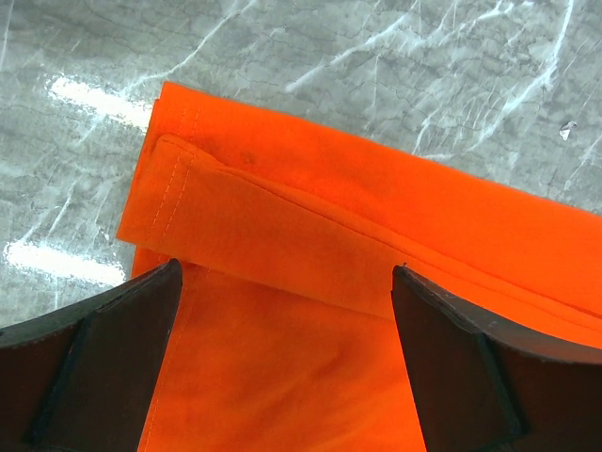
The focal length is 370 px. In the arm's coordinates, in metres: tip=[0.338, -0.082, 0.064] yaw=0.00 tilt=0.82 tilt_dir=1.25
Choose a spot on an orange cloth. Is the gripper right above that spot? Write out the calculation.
Orange cloth: at (289, 216)
Going straight down, the gripper lands at: (264, 256)
Gap right in the image ≈ 0.013 m
Gap up in the image ≈ 0.020 m
Image right, in the arm's axes = (cos(yaw), sin(yaw)) = (cos(0.00), sin(0.00)) = (1.000, 0.000)
Image up, in the arm's axes = (-sin(yaw), cos(yaw)) = (0.000, 1.000)
Move = gap right · image right + gap up · image up = 0.013 · (1.000, 0.000) + 0.020 · (0.000, 1.000) = (0.013, 0.020) m
New position = tip + move = (0.338, -0.082) + (0.013, 0.020) = (0.351, -0.062) m
Length of the move = √(0.013² + 0.020²) = 0.024 m
Lined up (within 0.02 m)? 0.024 ≥ 0.02, so no
